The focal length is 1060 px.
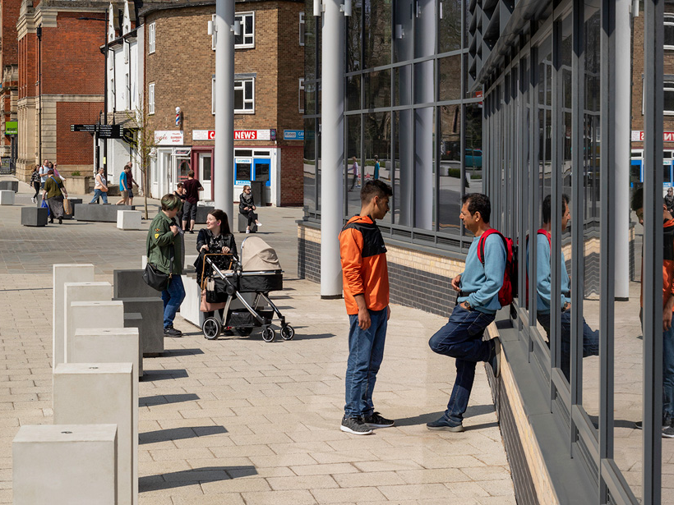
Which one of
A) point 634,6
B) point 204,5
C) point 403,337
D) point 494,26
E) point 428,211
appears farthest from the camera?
point 204,5

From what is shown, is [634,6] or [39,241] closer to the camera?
[634,6]

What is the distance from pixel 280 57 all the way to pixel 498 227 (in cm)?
3902

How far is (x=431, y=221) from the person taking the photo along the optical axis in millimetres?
15100

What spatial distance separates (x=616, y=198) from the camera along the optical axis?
325 centimetres

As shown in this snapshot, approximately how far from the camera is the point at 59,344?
29.4 feet

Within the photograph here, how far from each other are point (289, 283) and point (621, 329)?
15992mm

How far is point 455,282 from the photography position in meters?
8.07

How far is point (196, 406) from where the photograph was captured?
871cm

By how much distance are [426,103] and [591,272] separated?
11437mm

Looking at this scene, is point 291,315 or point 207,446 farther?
point 291,315

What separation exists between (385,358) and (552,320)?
613 centimetres

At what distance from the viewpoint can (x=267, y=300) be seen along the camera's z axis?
12309mm

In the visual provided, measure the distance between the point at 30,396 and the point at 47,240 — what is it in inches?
766

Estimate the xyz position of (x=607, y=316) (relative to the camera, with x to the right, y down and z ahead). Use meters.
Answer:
(0.85, 0.20, 3.29)

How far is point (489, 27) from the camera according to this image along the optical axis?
8.98 meters

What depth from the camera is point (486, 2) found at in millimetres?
9756

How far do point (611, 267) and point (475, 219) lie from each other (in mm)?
4280

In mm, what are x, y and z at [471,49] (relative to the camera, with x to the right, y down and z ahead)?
(1555, -2349, 12191)

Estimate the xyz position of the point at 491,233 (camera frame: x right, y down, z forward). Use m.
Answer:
(1.08, -0.13, 7.38)

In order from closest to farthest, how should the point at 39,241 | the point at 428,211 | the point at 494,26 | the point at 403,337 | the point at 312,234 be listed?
the point at 494,26
the point at 403,337
the point at 428,211
the point at 312,234
the point at 39,241

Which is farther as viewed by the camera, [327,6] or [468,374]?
[327,6]

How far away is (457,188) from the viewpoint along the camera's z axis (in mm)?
14089
